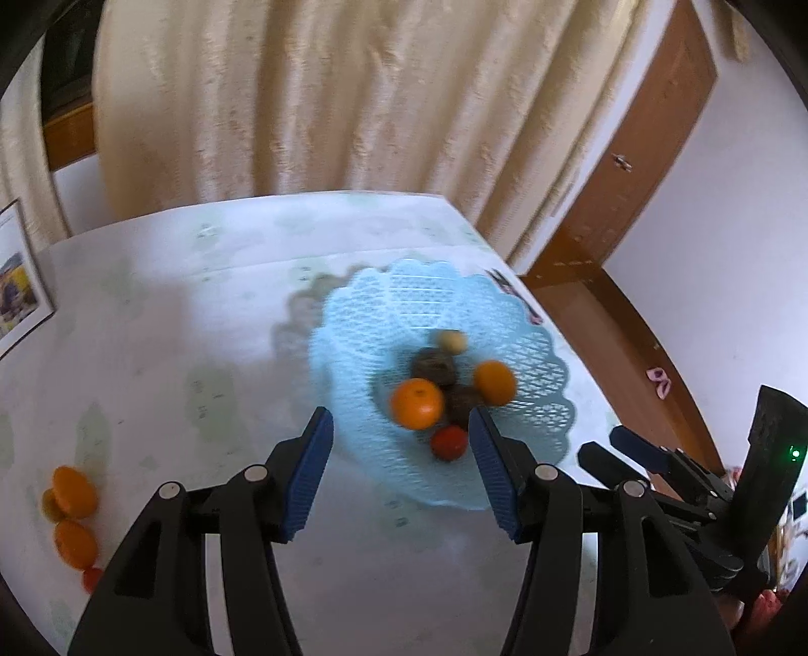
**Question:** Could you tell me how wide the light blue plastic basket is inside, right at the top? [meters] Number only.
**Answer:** 0.20

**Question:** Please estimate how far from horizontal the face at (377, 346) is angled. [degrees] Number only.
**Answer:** 29

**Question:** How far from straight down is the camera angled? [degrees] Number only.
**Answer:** 42

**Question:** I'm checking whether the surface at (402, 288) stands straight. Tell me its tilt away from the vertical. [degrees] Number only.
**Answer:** 37

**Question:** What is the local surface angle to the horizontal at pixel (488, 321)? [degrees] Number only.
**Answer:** 49

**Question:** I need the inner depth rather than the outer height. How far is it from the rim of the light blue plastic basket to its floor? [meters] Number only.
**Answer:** 0.05

